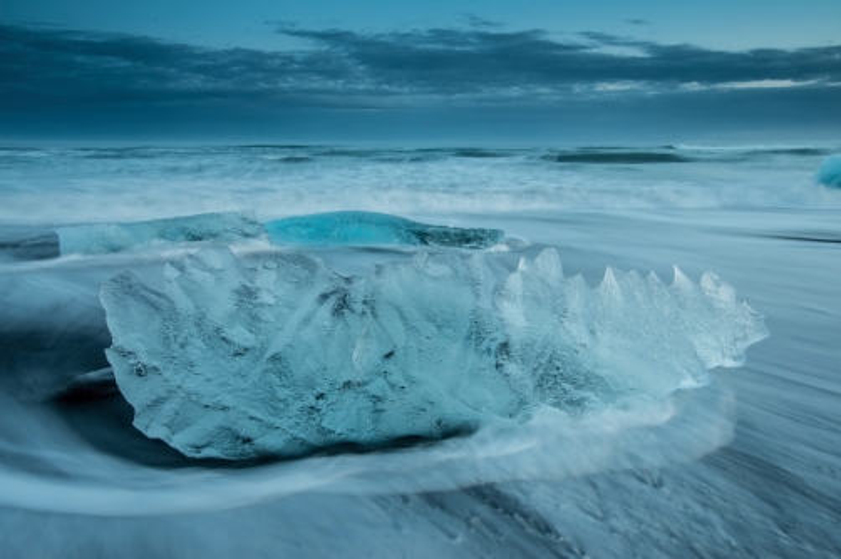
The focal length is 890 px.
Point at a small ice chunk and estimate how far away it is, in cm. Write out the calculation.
Location: (397, 348)
Endpoints: (111, 358), (764, 328)
Apparent size = sqrt((764 - 111)^2 + (358 - 328)^2) = 654 px
Physical size: about 143.0 cm
Depth = focal length * physical size / apparent size = 890 * 143.0 / 654 = 194.6 cm
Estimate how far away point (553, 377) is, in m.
1.982
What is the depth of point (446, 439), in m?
1.888
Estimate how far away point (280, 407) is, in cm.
186.3
